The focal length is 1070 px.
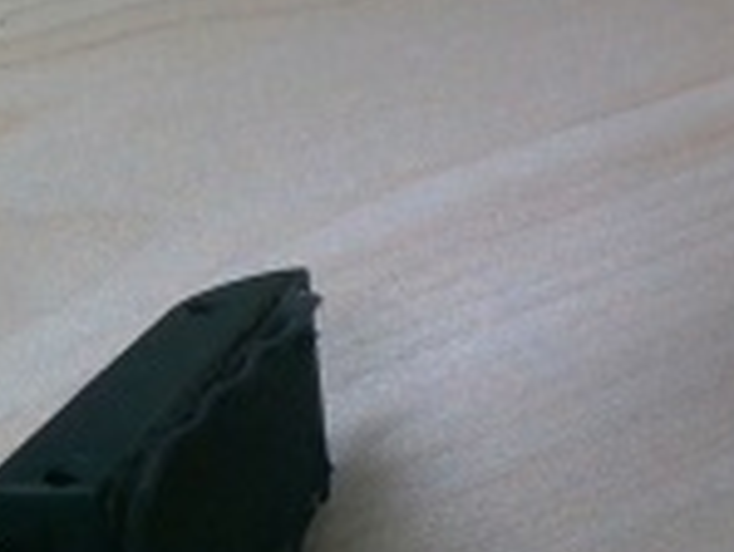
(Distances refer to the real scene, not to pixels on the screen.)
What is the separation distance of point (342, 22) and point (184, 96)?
0.83 inches

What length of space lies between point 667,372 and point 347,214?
0.04 meters

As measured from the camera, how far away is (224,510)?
0.242 feet

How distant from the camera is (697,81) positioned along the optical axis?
0.407 ft

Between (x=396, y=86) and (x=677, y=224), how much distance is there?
0.04 meters

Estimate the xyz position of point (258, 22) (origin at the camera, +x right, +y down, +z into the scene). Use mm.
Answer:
(-13, -32, 141)

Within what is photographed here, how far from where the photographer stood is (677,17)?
0.424 ft

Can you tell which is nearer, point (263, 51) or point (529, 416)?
point (529, 416)

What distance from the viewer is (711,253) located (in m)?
0.11

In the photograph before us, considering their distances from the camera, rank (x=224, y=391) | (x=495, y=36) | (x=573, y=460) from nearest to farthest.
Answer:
(x=224, y=391)
(x=573, y=460)
(x=495, y=36)

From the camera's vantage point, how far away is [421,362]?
113 mm

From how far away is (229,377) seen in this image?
0.254 feet

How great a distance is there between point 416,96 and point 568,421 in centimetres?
4.6

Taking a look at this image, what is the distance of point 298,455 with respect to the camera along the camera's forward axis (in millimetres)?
86

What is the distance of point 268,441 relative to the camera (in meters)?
0.08

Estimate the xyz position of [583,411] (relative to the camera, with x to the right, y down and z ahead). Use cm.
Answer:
(2.2, 1.4, 10.7)

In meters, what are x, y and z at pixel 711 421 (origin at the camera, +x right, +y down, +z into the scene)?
(0.034, 0.015, 0.103)

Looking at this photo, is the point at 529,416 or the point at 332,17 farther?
the point at 332,17

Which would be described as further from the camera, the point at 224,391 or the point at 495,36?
the point at 495,36

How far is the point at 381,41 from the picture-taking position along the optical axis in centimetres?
13.6

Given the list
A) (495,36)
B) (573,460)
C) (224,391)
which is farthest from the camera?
(495,36)

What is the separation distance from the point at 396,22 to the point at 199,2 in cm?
2.6

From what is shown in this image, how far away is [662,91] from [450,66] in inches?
1.02
